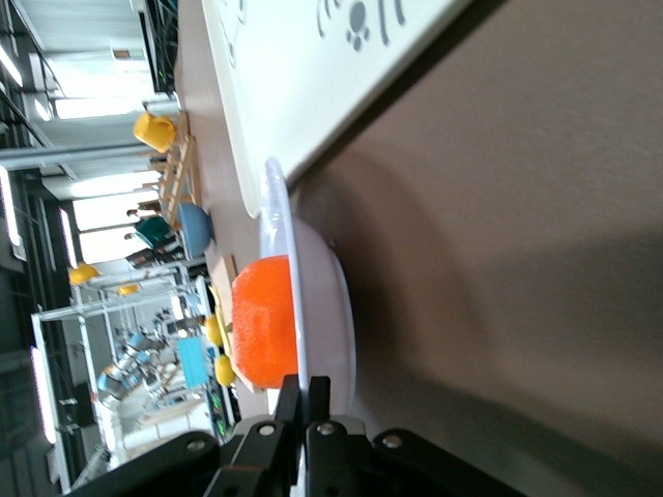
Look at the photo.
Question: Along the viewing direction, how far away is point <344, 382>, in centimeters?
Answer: 17.1

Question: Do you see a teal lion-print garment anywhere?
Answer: No.

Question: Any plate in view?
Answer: Yes.

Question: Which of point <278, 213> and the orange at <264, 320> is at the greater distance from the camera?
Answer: point <278, 213>

